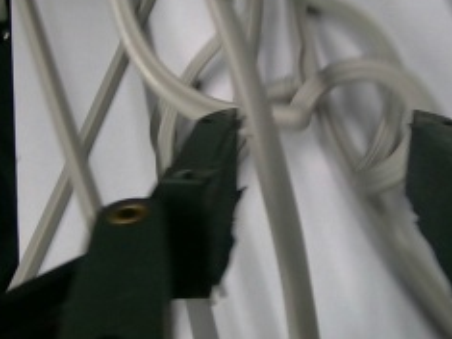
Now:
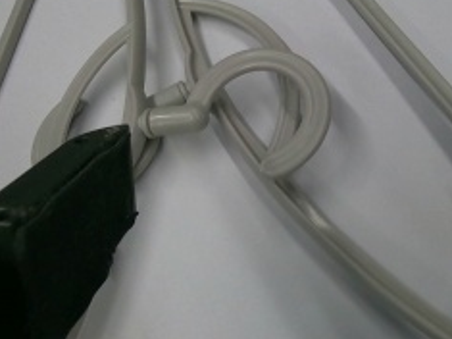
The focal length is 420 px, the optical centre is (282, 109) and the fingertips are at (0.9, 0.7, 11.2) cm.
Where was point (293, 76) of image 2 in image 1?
[399, 92]
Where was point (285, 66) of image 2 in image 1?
[393, 81]
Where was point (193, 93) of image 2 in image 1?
[299, 93]
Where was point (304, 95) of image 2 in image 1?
[407, 113]
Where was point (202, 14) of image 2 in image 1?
[317, 10]
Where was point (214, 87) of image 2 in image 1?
[320, 91]
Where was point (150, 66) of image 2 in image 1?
[262, 55]
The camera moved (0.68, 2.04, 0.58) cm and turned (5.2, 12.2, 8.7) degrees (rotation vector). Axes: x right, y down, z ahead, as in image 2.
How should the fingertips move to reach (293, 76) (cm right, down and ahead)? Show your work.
Match in image 1: (399, 92)
Lens distortion: small
With the camera's turn undone = (399, 92) rotated by (-5.2, -12.2, -8.7) degrees = (306, 120)
Parallax in y = 120 - 76 = 44 px
Pixels from centre = 120 - 109 = 11 px
Depth = (focal length * move down - pixels from centre * move ahead) / parallax = (420 * 2.04 - 11 * 0.58) / 44 = (856.8 - 6.38) / 44 = 850.42 / 44 = 19.3 cm
Right of the camera = (x - centre x) * depth / focal length = (293 - 282) * 19.3 / 420 = 0.5 cm
Down from the camera = (y - centre y) * depth / focal length = (76 - 109) * 19.3 / 420 = -1.5 cm
Offset = (right, down, depth) - fingertips = (0.5, -1.5, 19.3) - (0.9, 0.7, 11.2) = (-0.4, -2.2, 8.1) cm
Between the fingers? no
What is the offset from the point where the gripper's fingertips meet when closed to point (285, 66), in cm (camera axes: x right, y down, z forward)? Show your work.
Match in image 1: (393, 81)
Lens distortion: small
With the camera's turn undone = (393, 81) rotated by (-5.2, -12.2, -8.7) degrees = (299, 110)
Parallax in y = 110 - 66 = 44 px
Pixels from centre = 110 - 109 = 1 px
Depth = (focal length * move down - pixels from centre * move ahead) / parallax = (420 * 2.04 - 1 * 0.58) / 44 = (856.8 - 0.58) / 44 = 856.22 / 44 = 19.5 cm
Right of the camera = (x - centre x) * depth / focal length = (285 - 282) * 19.5 / 420 = 0.1 cm
Down from the camera = (y - centre y) * depth / focal length = (66 - 109) * 19.5 / 420 = -2.0 cm
Offset = (right, down, depth) - fingertips = (0.1, -2.0, 19.5) - (0.9, 0.7, 11.2) = (-0.8, -2.7, 8.3) cm
Between the fingers? no
